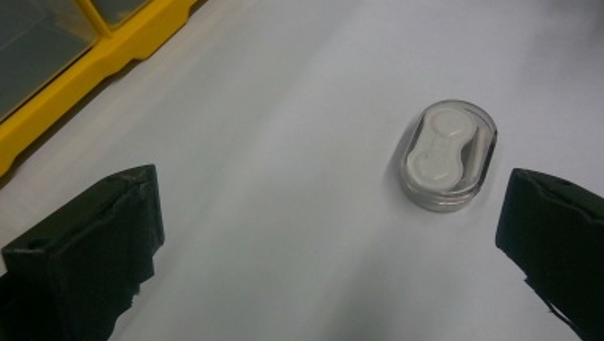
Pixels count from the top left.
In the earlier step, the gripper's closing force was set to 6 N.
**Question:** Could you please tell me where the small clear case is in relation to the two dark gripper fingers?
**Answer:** The small clear case is between the two dark gripper fingers, nearer the right one.

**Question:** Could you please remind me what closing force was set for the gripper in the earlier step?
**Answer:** The gripper's closing force was set to 6 N.

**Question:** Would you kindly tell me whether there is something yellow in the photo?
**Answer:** Yes, there is a yellow-framed object in the top left corner.

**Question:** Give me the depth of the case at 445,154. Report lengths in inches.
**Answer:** 6.9

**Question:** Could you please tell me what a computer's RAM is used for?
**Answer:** RAM temporarily holds the data and programs that a computer is currently using.

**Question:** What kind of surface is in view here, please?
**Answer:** A plain, pale, smooth surface

